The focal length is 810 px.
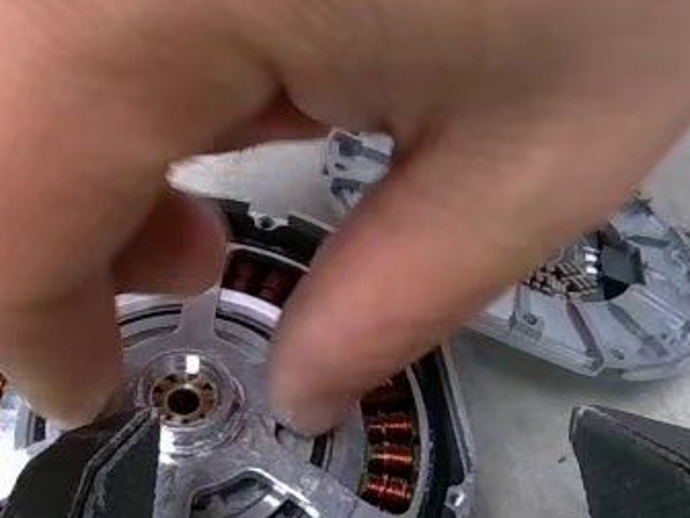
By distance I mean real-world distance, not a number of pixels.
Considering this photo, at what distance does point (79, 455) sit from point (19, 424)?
0.129ft

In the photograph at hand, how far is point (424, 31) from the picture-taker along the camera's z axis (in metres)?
0.06

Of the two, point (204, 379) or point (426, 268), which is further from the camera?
point (204, 379)

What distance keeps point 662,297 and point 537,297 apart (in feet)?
0.11

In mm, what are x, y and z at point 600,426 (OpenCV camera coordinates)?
(31, 21, 99)

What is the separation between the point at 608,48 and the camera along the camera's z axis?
6.6cm

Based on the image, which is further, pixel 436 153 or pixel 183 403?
pixel 183 403

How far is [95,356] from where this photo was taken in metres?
0.09

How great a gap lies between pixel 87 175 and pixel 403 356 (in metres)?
0.04

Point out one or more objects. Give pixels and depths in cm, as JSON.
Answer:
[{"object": "spoked rotor", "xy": [187, 457], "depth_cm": 11.5}]

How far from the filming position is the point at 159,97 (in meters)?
0.06

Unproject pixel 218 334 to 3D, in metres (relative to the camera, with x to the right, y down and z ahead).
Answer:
(-0.021, 0.013, 0.133)

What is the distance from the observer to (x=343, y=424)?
12.4 cm

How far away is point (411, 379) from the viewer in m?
0.13

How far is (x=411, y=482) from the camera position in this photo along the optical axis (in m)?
0.12

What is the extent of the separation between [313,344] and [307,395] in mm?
10

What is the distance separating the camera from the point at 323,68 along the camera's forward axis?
0.210 feet
